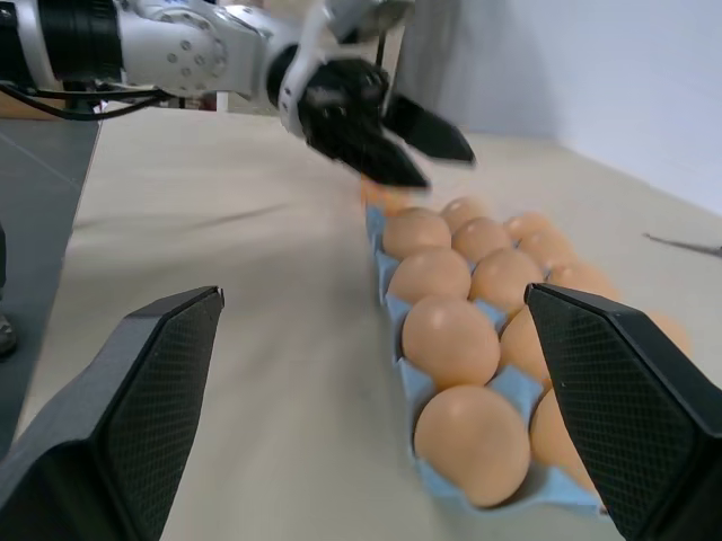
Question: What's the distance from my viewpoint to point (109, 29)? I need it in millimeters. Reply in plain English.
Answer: In this image, the depth of point (109, 29) is roughly 254 millimetres.

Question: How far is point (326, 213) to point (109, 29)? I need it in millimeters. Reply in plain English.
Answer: From point (326, 213) to point (109, 29) it is 196 millimetres.

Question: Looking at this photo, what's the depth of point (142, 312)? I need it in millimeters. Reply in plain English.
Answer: Point (142, 312) has a depth from the camera of 78 millimetres.

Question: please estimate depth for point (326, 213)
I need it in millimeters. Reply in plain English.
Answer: The distance from the camera to point (326, 213) is 384 millimetres.

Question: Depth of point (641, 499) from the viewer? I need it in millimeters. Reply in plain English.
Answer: Point (641, 499) appears at a camera distance of 65 millimetres.

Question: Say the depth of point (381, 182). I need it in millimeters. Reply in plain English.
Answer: Along the camera's viewing axis, point (381, 182) is 264 millimetres out.

